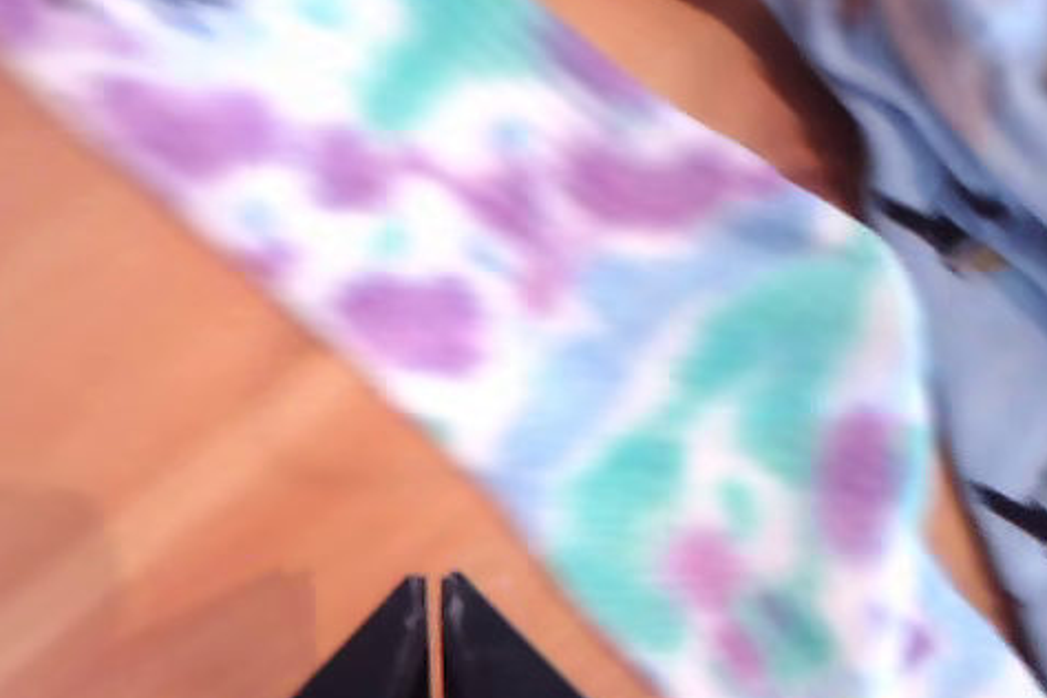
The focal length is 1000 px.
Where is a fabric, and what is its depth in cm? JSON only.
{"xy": [648, 339], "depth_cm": 18.6}
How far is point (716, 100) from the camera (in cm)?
18.9
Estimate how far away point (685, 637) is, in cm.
19.2
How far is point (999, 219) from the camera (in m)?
0.187
